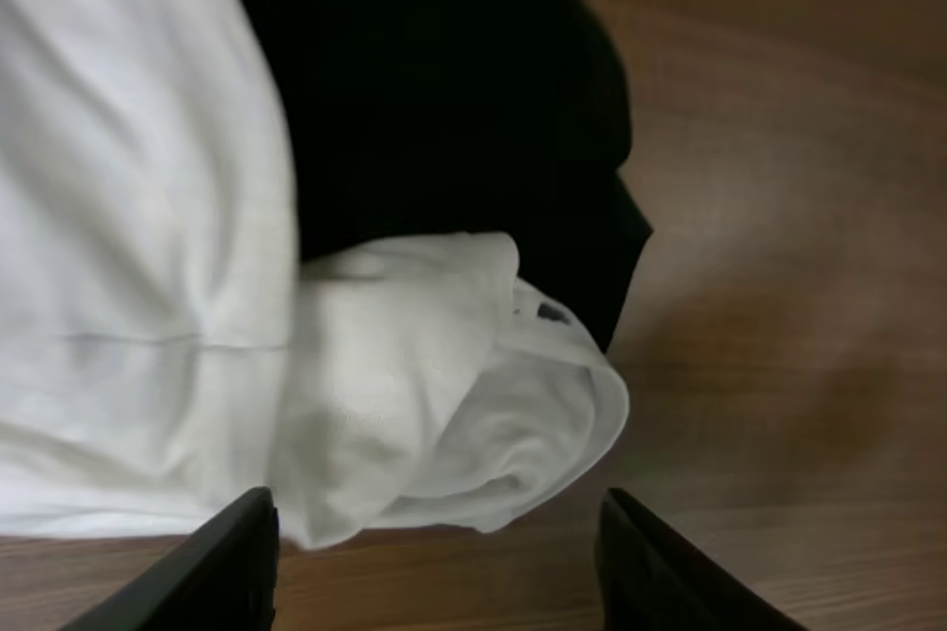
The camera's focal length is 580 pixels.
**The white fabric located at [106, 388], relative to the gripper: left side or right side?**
In the photo, the white fabric located at [106, 388] is found to the left of the gripper.

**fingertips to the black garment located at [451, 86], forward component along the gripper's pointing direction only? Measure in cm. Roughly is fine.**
The remaining forward travel before the fingers are even with the black garment located at [451, 86] is 15 cm.

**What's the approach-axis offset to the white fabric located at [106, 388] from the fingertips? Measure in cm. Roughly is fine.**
In the gripper's forward direction, the gap from the tips to the white fabric located at [106, 388] measures 6 cm.

